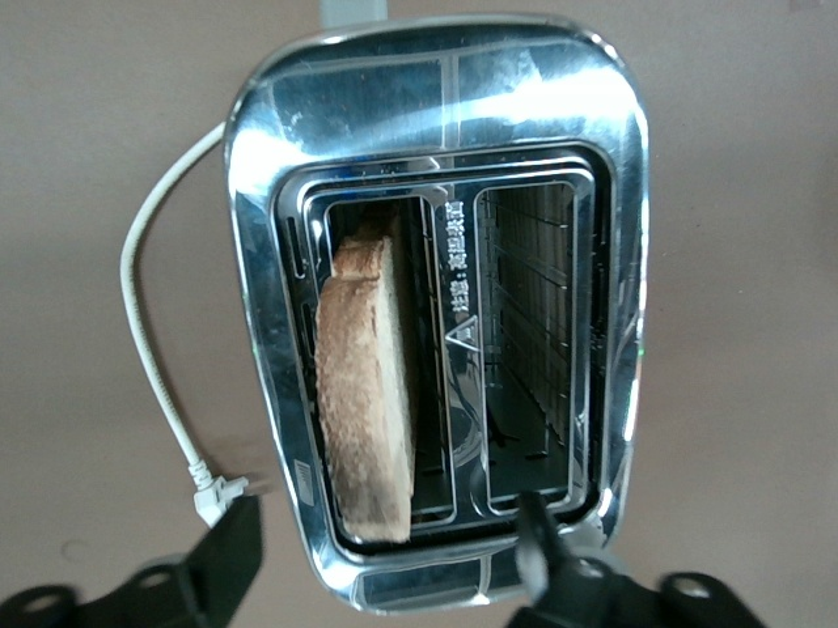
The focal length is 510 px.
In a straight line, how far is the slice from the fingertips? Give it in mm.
Around 52 mm to the slice.
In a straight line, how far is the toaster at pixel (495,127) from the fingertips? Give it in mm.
Around 130 mm to the toaster.
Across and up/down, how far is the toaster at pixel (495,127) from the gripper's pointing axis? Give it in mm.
It's 34 mm right and 125 mm up in the gripper's frame.
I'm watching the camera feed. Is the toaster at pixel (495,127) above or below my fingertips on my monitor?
The toaster at pixel (495,127) appears above the fingertips in the camera image.
